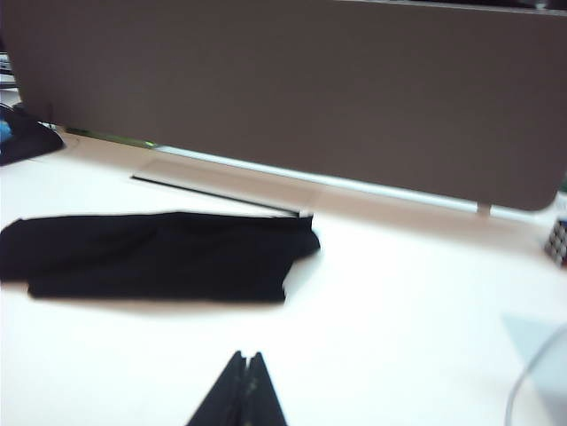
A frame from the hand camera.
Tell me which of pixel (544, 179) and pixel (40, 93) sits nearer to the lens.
Pixel (544, 179) sits closer.

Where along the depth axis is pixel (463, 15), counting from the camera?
The depth is 59.0 centimetres.

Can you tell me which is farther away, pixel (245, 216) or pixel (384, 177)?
Pixel (384, 177), it's more distant.

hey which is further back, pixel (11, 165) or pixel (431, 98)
The farther one is pixel (11, 165).

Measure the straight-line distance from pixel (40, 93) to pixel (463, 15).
Best guess: 93.8 centimetres.

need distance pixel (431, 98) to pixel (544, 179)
I'd say 23.7 centimetres.

